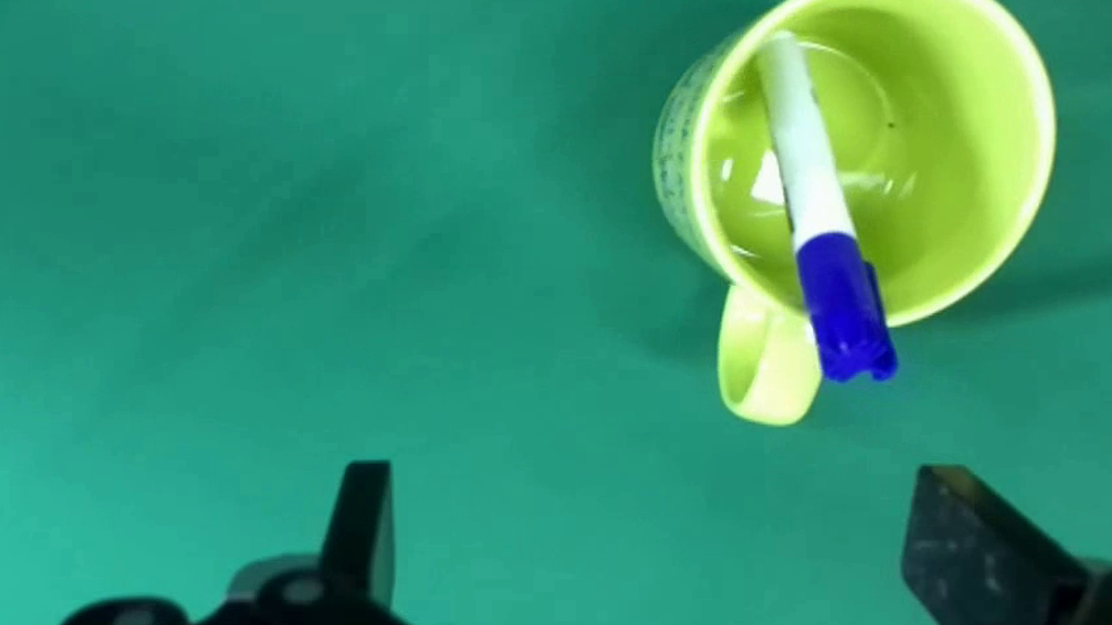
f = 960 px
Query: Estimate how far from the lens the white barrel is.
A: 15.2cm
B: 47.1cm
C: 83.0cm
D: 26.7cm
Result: D
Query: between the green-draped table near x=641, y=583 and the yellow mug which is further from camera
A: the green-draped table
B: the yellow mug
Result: A
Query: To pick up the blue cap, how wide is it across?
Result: 1.6cm
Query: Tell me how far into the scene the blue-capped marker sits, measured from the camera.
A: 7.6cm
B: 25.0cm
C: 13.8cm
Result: B
